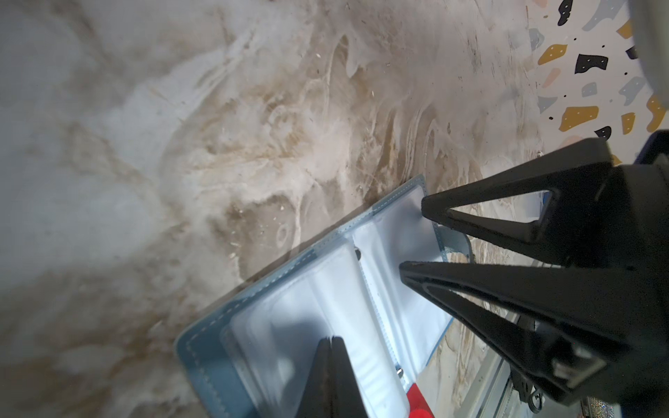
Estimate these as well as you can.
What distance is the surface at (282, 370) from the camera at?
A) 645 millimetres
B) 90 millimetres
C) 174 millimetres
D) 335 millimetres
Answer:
B)
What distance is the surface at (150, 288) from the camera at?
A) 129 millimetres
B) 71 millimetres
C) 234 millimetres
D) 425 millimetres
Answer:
B)
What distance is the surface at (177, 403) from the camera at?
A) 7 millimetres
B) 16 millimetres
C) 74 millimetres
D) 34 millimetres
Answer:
C)
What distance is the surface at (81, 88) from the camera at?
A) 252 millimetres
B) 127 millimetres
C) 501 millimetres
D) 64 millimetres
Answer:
D)
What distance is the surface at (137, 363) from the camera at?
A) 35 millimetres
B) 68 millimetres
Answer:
B)
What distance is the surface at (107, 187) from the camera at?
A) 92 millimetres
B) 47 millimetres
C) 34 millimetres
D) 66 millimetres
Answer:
D)
